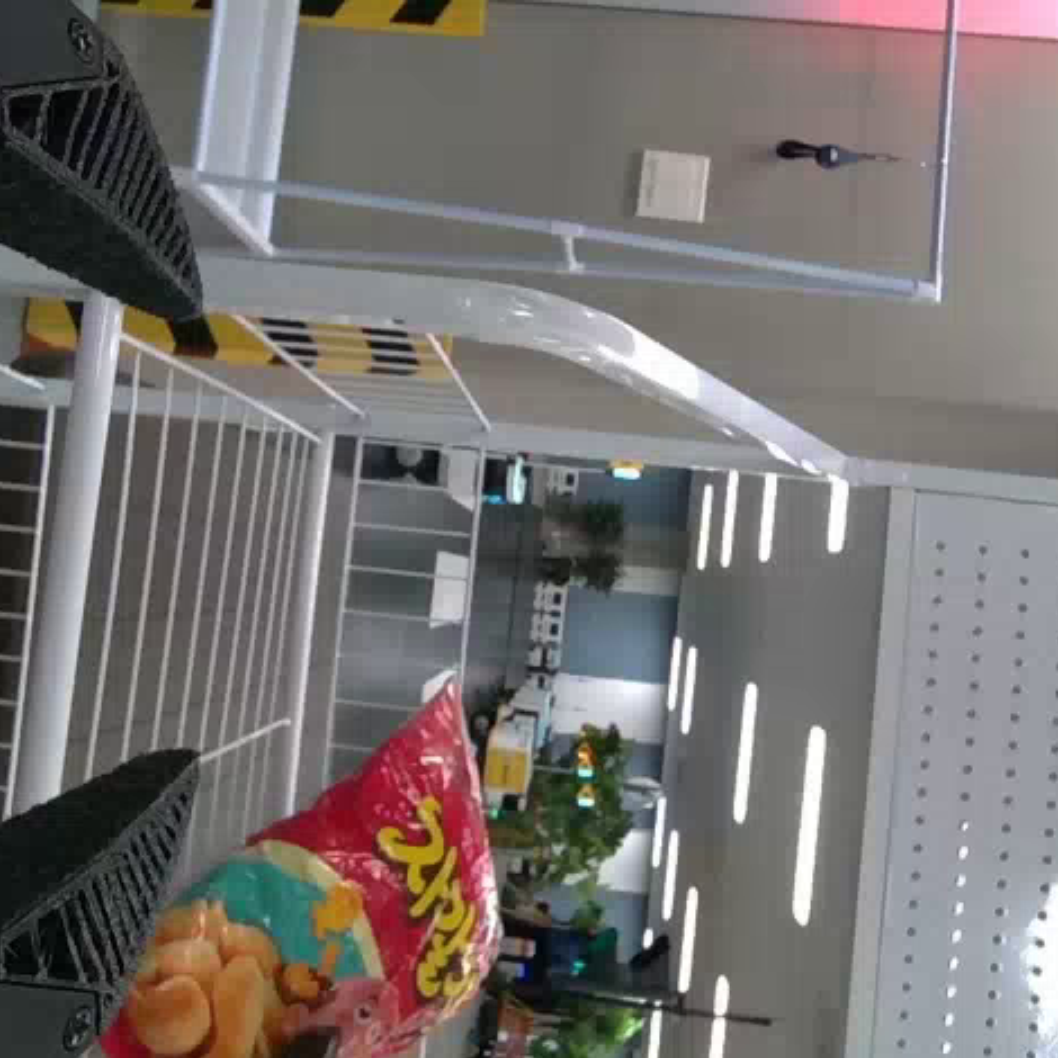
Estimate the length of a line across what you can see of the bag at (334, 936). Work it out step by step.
Real span ≈ 12.8 cm
Opposite edges: (255, 835), (416, 1041)
Span in the image = √((416 - 255)² + (1041 - 835)²) = 261 px
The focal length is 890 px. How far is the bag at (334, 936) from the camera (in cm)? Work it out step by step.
Distance = focal length · real span / span in the image = 890 · 12.8 / 261 = 43.6 cm
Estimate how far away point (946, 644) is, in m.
0.52
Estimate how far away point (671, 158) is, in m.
1.57
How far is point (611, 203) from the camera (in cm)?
157.9
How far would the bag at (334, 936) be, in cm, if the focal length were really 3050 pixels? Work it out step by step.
Distance = focal length · real span / span in the image = 3050 · 12.8 / 261 = 149.6 cm
